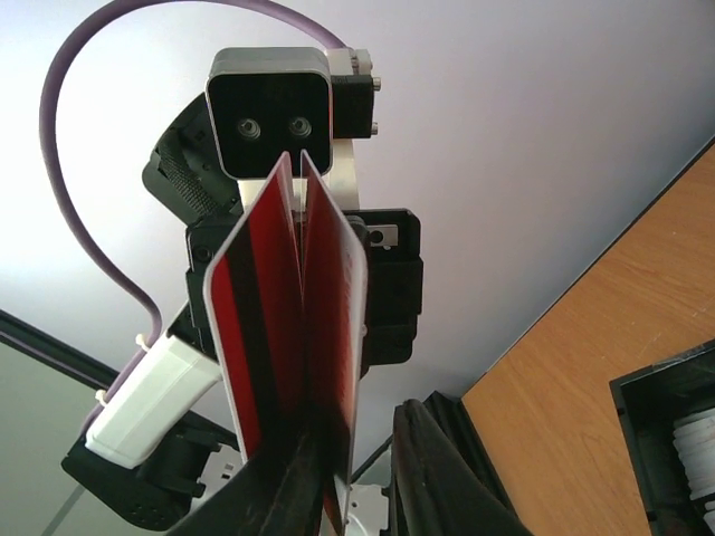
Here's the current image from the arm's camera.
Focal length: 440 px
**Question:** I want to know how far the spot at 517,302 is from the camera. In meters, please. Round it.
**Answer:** 0.74

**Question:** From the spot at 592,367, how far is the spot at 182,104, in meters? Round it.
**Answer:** 0.62

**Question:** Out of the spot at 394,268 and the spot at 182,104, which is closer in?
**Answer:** spot at 394,268

